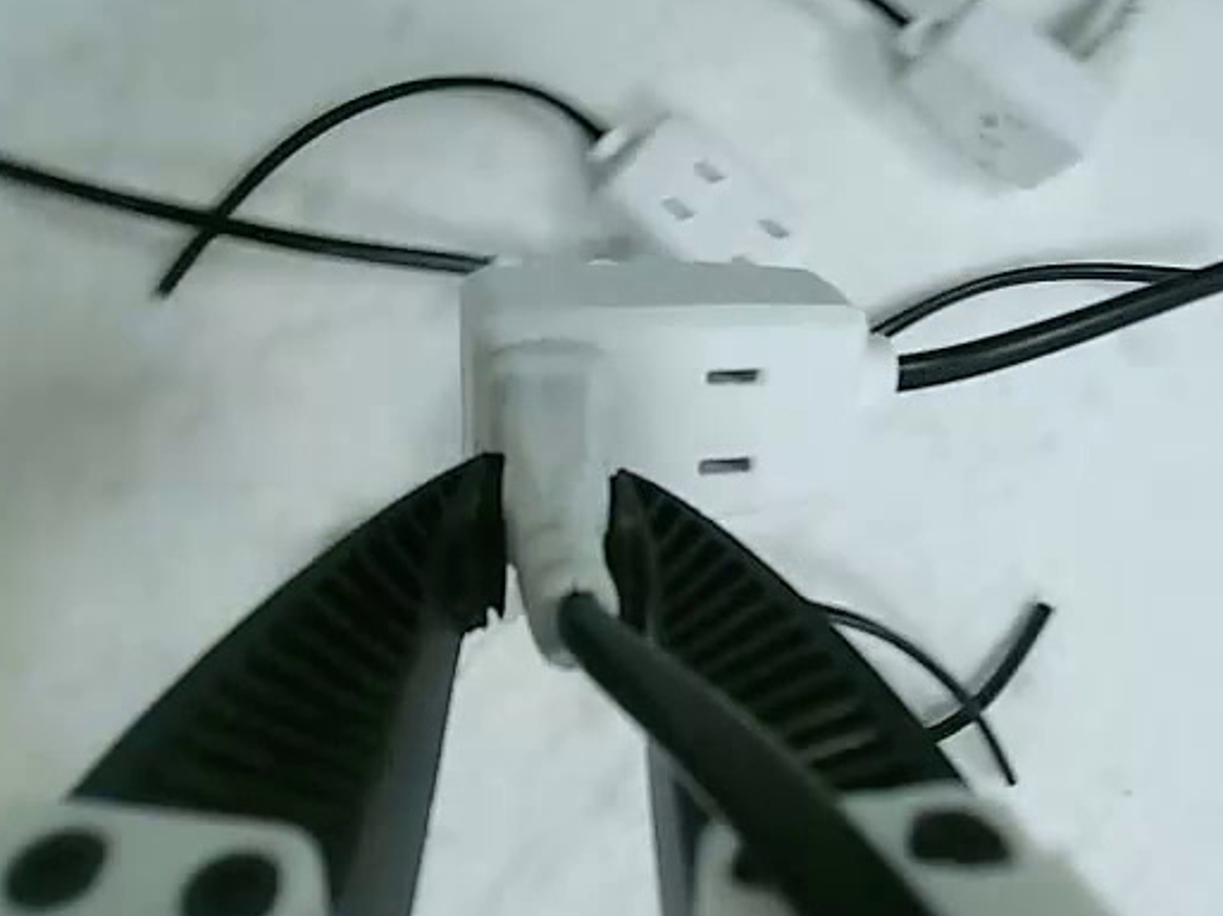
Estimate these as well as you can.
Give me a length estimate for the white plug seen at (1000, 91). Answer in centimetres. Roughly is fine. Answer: It measures roughly 5 cm.
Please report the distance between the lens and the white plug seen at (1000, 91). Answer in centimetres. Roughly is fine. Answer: About 27 cm.
